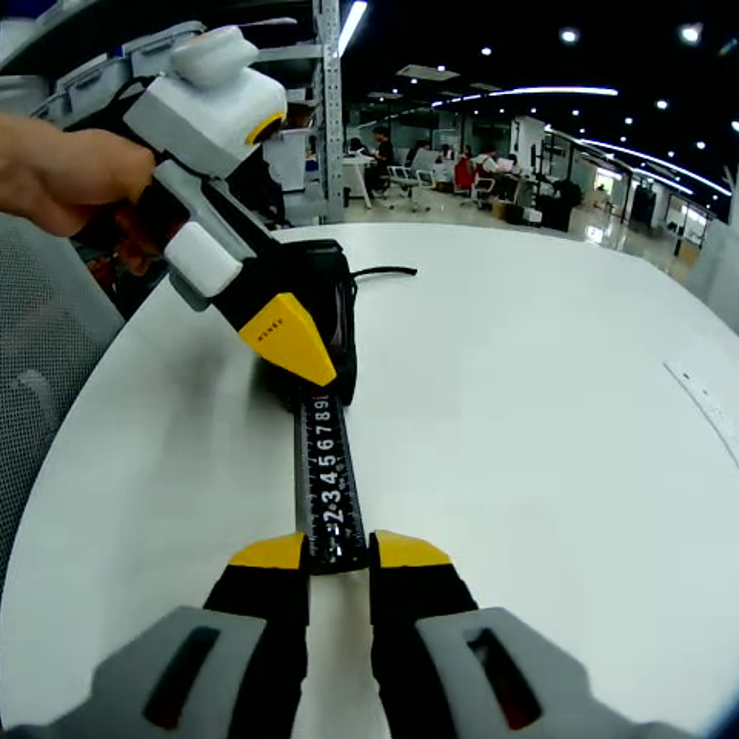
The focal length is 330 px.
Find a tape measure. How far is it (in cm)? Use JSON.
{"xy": [328, 511], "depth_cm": 12.5}
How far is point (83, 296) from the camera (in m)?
0.252
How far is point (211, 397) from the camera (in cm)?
20.6
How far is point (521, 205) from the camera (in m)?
3.679
